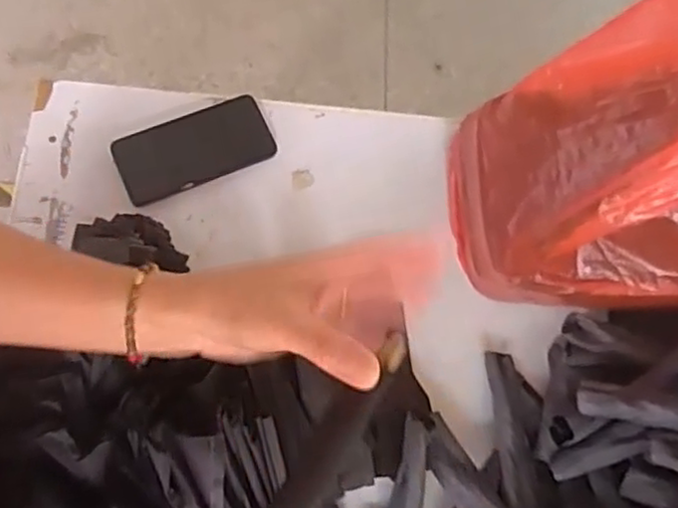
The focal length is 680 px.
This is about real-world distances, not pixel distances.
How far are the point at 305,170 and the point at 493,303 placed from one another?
0.776 feet

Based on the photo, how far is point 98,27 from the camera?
5.526ft

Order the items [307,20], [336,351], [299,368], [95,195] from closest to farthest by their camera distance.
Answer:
1. [336,351]
2. [299,368]
3. [95,195]
4. [307,20]

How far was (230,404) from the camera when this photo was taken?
550 millimetres

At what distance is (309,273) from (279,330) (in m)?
0.04

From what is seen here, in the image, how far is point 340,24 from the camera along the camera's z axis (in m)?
1.67

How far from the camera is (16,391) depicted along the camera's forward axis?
553mm

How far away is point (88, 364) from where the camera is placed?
0.57 meters

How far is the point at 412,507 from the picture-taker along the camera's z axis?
0.63m

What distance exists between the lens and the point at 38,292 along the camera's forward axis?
387 mm

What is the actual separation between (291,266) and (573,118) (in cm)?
32.4

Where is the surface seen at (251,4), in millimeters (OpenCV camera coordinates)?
(-235, -653, 1709)

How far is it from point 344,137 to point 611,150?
280mm

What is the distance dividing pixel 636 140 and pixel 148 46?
1408 millimetres

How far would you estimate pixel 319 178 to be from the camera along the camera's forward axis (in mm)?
742

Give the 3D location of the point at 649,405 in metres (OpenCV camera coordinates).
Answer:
(0.249, 0.122, 0.620)

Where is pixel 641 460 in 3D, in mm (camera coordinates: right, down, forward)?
(252, 175, 647)

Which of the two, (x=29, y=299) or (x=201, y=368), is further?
(x=201, y=368)

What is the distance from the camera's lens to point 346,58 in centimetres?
170.8

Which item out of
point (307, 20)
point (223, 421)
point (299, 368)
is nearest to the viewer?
point (223, 421)

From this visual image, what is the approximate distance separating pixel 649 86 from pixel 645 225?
0.450ft

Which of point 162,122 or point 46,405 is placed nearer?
point 46,405

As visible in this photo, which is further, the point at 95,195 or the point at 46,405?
the point at 95,195
